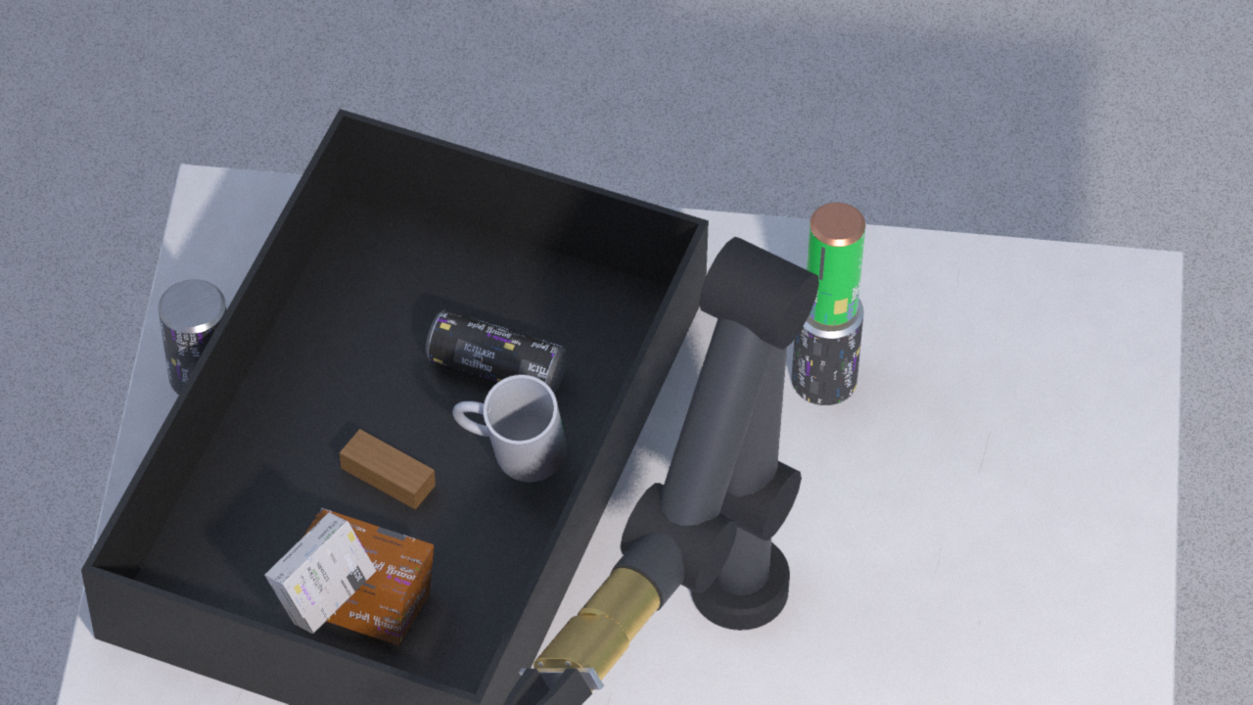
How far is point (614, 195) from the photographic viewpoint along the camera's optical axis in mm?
3756

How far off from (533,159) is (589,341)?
1.158 m

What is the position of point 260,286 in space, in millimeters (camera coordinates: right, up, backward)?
(-362, 65, -3724)

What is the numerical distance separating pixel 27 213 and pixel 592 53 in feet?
2.562

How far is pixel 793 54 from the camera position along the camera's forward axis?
5.034 m

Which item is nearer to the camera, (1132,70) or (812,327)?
(812,327)

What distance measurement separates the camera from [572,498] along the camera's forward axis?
11.607 ft

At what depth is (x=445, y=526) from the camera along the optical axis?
3.659 metres

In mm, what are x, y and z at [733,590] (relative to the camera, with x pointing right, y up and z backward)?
(102, -227, -3573)

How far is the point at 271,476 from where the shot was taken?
369.3cm

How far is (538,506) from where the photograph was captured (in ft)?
12.052

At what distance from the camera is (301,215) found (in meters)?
3.780

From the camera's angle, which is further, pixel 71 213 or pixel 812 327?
pixel 71 213

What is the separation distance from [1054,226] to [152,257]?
3.820 feet

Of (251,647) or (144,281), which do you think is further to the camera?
(144,281)

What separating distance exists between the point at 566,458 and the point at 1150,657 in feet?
1.977

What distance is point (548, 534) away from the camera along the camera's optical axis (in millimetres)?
3655
